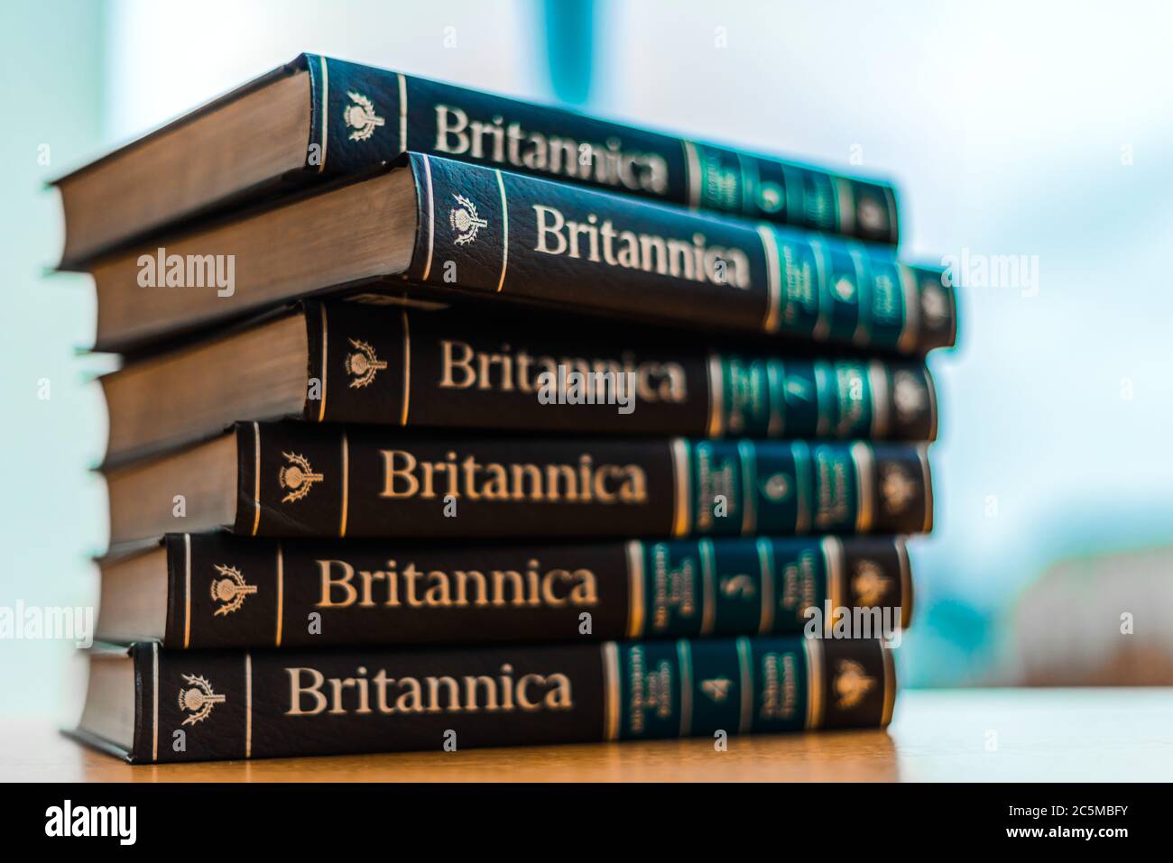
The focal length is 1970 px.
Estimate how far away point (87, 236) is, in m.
0.79
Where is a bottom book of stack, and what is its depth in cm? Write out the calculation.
Position in the image: (473, 694)
Opposite edges: (86, 706), (890, 683)
Size in pixels = sqrt((890 - 86)**2 + (706 - 683)**2) = 804 px
Real size ~ 28.8 cm
Distance = focal length * real size / size in pixels = 1970 * 28.8 / 804 = 70.6 cm
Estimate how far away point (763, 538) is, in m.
0.78
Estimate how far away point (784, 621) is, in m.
0.78
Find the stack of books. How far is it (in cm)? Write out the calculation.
Position in the image: (494, 428)
Opposite edges: (106, 400), (923, 456)
Size in pixels = sqrt((923 - 106)**2 + (456 - 400)**2) = 819 px
Real size ~ 30.2 cm
Distance = focal length * real size / size in pixels = 1970 * 30.2 / 819 = 72.6 cm
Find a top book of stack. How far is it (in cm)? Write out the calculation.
Position in the image: (425, 118)
Opposite edges: (55, 183), (894, 195)
Size in pixels = sqrt((894 - 55)**2 + (195 - 183)**2) = 839 px
Real size ~ 31.4 cm
Distance = focal length * real size / size in pixels = 1970 * 31.4 / 839 = 73.7 cm
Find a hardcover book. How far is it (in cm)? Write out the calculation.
Position in the image: (524, 265)
Opposite edges: (102, 260), (941, 277)
Size in pixels = sqrt((941 - 102)**2 + (277 - 260)**2) = 839 px
Real size ~ 30.6 cm
Distance = focal length * real size / size in pixels = 1970 * 30.6 / 839 = 71.8 cm
